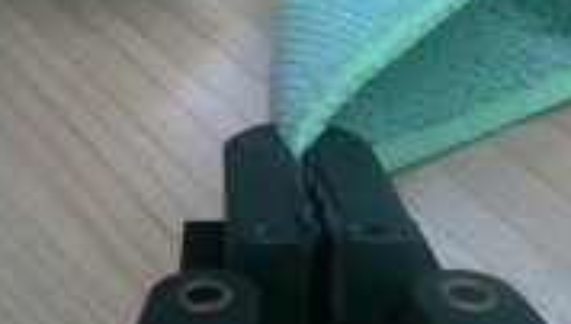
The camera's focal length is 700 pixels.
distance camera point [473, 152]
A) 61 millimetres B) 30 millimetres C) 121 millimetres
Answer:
C)
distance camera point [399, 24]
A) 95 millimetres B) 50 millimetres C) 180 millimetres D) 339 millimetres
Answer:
A)
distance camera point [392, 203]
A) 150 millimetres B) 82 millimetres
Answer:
B)
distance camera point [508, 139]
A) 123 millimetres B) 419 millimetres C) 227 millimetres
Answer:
A)
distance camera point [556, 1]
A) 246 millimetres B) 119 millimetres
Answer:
B)
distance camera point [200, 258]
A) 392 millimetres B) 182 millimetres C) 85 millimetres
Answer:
C)
